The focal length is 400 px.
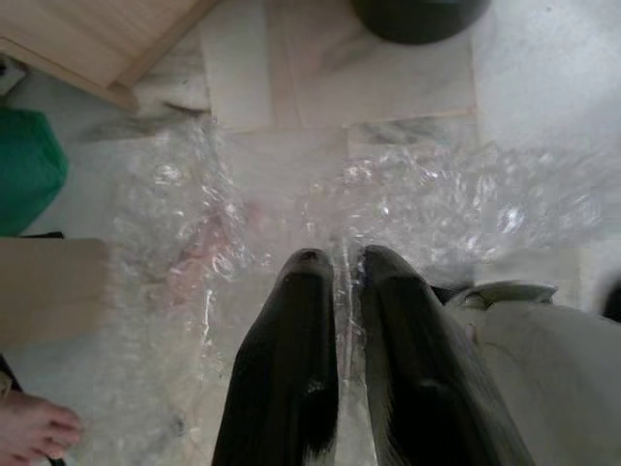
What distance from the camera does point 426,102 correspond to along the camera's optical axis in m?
0.615

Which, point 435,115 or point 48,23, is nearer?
point 48,23

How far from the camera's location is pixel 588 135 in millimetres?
565

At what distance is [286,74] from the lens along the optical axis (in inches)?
26.48

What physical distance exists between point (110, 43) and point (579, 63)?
26.53 inches

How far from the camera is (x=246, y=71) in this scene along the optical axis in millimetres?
688

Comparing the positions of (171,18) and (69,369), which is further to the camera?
(69,369)

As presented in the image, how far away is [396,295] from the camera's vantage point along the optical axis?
0.242ft

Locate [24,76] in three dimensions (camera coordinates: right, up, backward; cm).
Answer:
(-62.2, 33.9, -84.1)

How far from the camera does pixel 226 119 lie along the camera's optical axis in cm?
69.6

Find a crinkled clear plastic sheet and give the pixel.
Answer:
(408, 205)

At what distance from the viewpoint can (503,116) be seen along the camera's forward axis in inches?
23.05

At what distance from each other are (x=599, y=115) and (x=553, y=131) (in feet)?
0.214

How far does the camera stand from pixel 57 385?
80.1cm

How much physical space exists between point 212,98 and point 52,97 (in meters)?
0.400

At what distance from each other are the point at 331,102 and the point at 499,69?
0.853 ft

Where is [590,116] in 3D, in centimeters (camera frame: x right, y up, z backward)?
(40.1, 17.0, -56.5)
